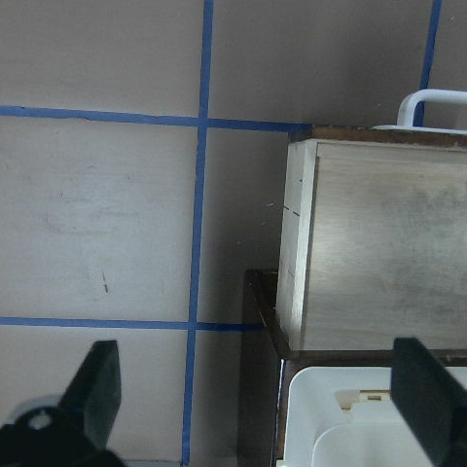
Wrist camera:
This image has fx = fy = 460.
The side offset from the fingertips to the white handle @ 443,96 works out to 15.3 cm right.
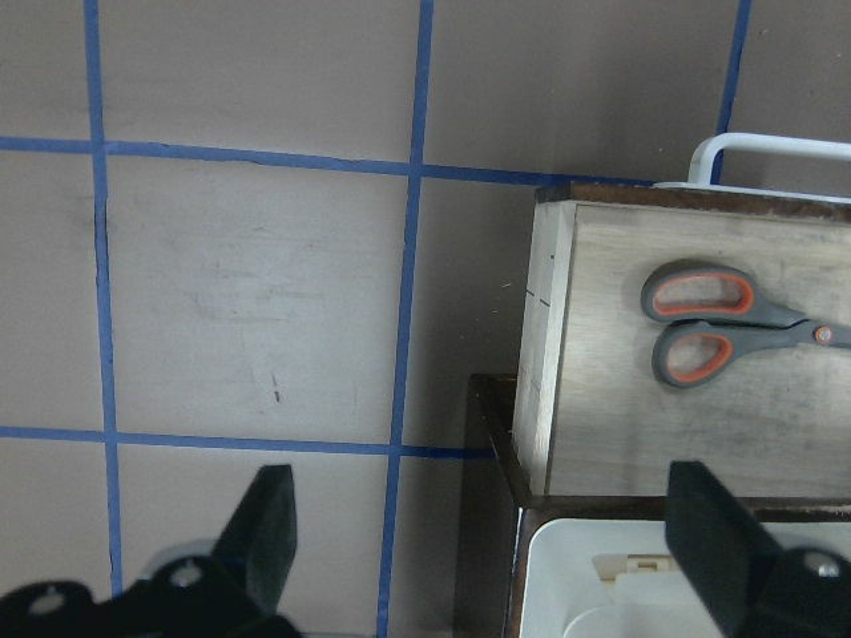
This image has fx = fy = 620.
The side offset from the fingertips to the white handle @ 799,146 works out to 18.6 cm right.
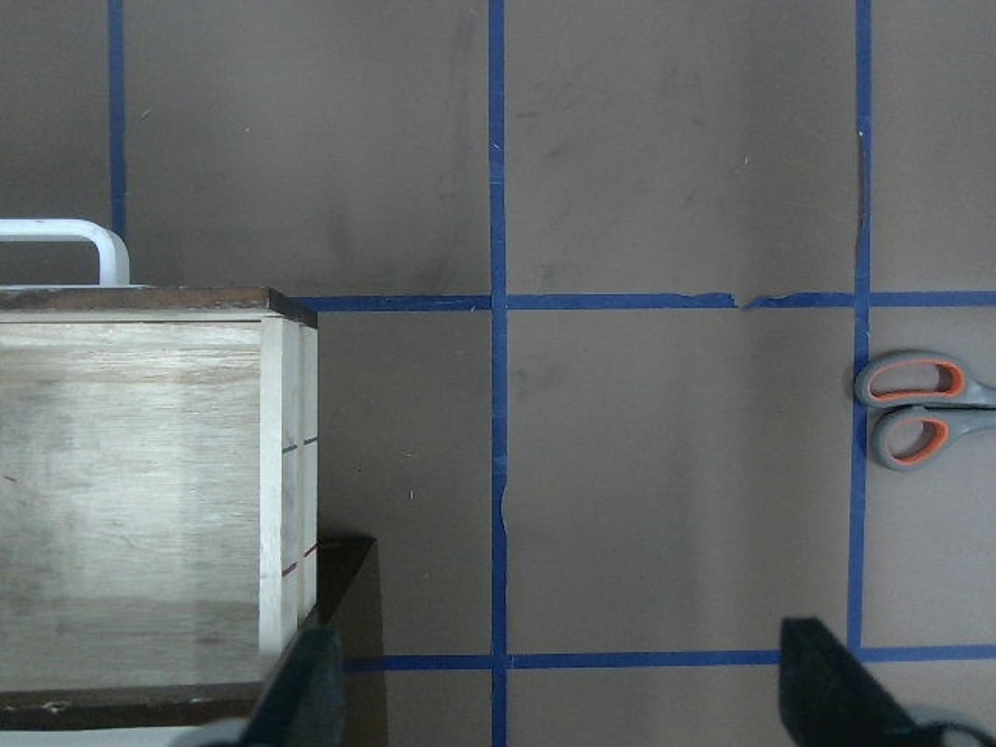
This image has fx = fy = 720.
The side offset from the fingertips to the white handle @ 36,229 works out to 21.5 cm left.
